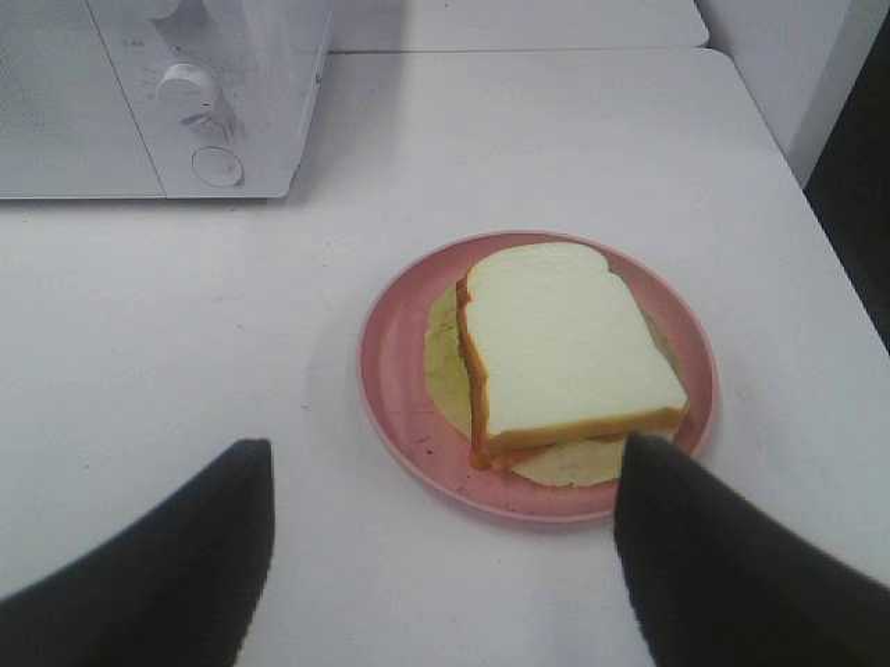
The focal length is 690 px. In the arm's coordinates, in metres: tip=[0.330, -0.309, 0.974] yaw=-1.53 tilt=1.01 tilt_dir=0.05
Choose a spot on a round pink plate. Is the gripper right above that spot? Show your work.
Round pink plate: pixel (392, 385)
Where the gripper would land: below the picture
Error right in the picture ≈ -0.026 m
Error up in the picture ≈ 0.163 m
Picture right, in the arm's axes = (cos(yaw), sin(yaw)) = (cos(-1.53), sin(-1.53)) = (0.041, -0.999)
Picture up, in the arm's axes = (-sin(yaw), cos(yaw)) = (0.999, 0.041)
Move = error right × picture right + error up × picture up = -0.026 × (0.041, -0.999) + 0.163 × (0.999, 0.041) = (0.162, 0.033) m
Target = tip + move = (0.330, -0.309) + (0.162, 0.033) = (0.492, -0.276) m
Length of the move = √(0.162² + 0.033²) = 0.165 m
Lined up (within 0.02 m)? 0.165 ≥ 0.02, so no
